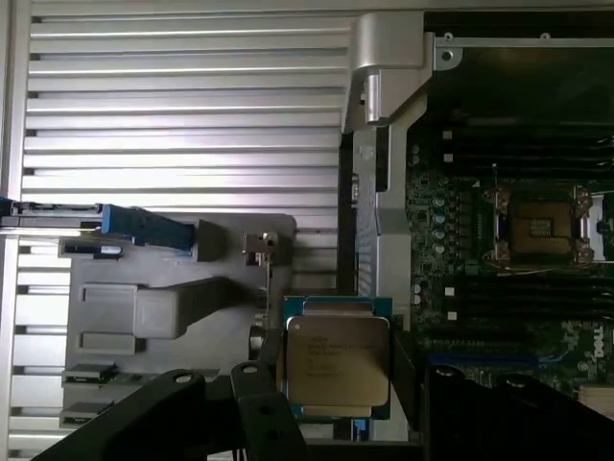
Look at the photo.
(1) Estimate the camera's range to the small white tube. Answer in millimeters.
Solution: no small white tube in this image
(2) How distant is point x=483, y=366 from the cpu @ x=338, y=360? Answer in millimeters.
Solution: 251 mm
